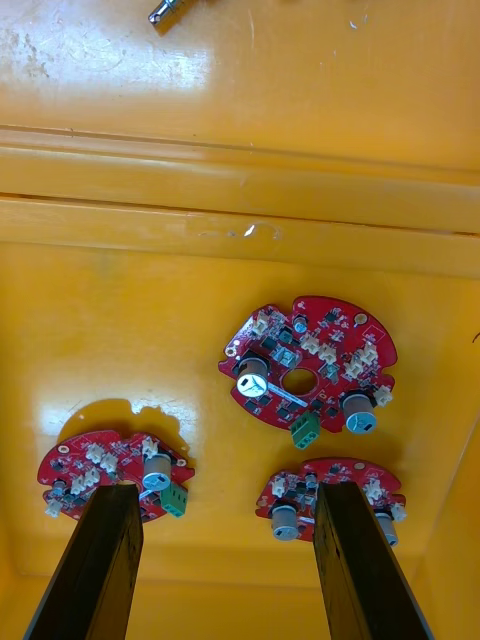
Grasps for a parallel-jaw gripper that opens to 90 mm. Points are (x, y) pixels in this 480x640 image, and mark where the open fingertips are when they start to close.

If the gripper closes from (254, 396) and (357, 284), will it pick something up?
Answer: Yes

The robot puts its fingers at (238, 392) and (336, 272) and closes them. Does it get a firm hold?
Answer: Yes

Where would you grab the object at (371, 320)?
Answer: [[276, 433], [408, 374]]

